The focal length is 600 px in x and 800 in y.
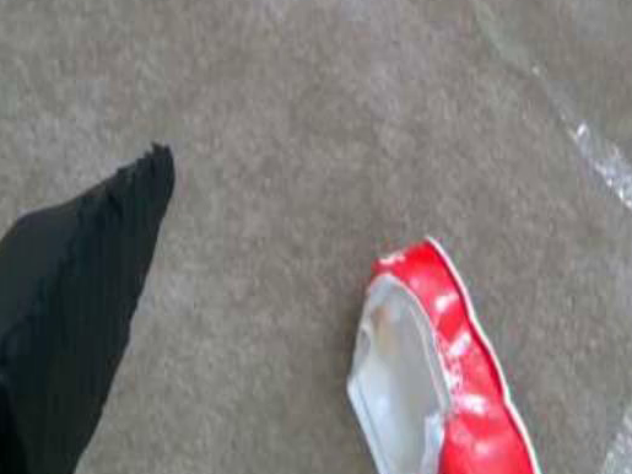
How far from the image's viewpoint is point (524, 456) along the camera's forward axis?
375 mm

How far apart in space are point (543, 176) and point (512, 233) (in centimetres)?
6.7

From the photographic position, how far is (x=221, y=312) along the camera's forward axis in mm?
418

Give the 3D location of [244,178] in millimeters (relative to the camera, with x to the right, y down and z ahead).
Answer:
(-54, -35, 471)

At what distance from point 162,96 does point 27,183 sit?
112 millimetres

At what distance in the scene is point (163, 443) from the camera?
0.375m

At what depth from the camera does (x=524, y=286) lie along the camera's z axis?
465 millimetres

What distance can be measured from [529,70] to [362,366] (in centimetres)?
32.5

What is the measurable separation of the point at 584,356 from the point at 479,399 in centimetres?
11.7

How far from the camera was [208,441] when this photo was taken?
37.9 cm

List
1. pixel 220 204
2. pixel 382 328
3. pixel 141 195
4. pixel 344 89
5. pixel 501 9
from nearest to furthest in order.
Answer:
pixel 141 195 → pixel 382 328 → pixel 220 204 → pixel 344 89 → pixel 501 9

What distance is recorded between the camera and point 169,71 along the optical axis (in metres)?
0.509

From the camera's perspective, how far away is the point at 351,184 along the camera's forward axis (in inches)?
19.08

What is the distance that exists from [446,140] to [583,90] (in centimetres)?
17.8

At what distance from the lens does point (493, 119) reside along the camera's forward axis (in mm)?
544

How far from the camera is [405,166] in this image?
50.1 centimetres

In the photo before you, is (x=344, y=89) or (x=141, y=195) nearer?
(x=141, y=195)

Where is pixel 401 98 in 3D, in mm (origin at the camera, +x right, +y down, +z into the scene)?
(79, -95, 537)

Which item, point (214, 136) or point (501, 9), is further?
point (501, 9)

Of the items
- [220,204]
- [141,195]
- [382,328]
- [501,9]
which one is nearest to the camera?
[141,195]

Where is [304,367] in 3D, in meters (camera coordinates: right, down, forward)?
(-0.006, 0.065, 0.409)

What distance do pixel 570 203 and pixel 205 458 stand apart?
0.343m

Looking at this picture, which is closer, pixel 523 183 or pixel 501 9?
pixel 523 183
